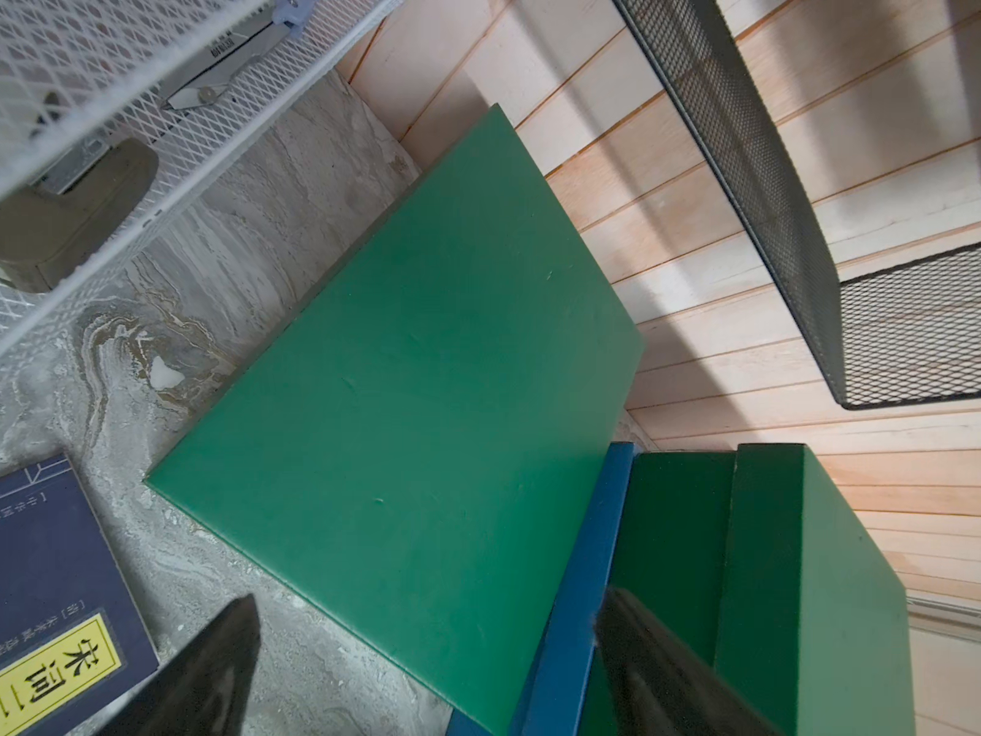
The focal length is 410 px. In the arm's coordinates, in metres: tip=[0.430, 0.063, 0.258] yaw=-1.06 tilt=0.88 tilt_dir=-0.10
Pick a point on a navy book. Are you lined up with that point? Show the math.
Navy book: pixel (0, 640)
Spot straight below the gripper: (284, 540)
Offset right in the picture ≈ -0.110 m
Offset up in the picture ≈ -0.049 m
Picture right, in the arm's axes = (cos(yaw), sin(yaw)) = (cos(-1.06), sin(-1.06)) = (0.489, -0.872)
Picture up, in the arm's axes = (-sin(yaw), cos(yaw)) = (0.872, 0.489)
Move = offset right · picture right + offset up · picture up = -0.110 · (0.489, -0.872) + (-0.049) · (0.872, 0.489) = (-0.097, 0.072) m
New position = tip + move = (0.430, 0.063) + (-0.097, 0.072) = (0.333, 0.135) m
Distance to move = √((-0.097)² + 0.072²) = 0.121 m
Lined up (within 0.02 m)? 0.121 ≥ 0.02, so no
